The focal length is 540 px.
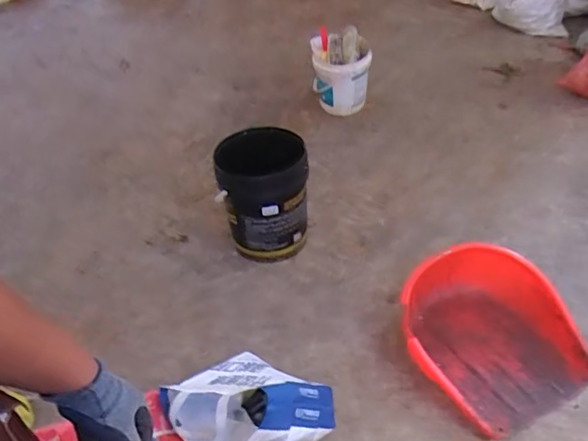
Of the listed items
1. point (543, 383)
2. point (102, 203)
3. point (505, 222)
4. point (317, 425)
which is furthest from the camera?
point (102, 203)

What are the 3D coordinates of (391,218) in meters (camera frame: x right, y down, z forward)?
(0.340, -0.006, 1.901)

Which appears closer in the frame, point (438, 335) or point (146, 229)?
point (438, 335)

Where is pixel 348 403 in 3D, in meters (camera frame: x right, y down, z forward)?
(0.139, 0.469, 1.391)

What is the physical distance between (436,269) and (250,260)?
589 millimetres

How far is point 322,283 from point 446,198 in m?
0.611

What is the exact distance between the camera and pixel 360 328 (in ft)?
5.100

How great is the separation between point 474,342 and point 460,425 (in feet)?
0.840

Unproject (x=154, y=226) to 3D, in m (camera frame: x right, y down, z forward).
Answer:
(-0.503, 0.022, 1.955)

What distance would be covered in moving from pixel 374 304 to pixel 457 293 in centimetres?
24.3

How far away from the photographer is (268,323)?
5.182ft

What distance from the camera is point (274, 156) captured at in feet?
5.485

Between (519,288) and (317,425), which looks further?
(519,288)

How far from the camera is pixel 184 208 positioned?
2015 mm

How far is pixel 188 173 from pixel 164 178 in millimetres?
103

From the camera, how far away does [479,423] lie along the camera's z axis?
1.295 metres

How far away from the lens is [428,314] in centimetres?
154.6

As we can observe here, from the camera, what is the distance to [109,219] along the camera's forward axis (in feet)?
6.804

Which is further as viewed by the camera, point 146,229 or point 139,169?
point 139,169

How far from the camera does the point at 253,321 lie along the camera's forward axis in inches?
62.47

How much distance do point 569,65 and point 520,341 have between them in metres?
1.664

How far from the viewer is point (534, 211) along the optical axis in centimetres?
185.9

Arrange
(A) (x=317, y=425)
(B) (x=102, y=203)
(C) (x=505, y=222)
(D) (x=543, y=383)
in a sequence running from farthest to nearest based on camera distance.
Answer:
(B) (x=102, y=203) → (C) (x=505, y=222) → (D) (x=543, y=383) → (A) (x=317, y=425)
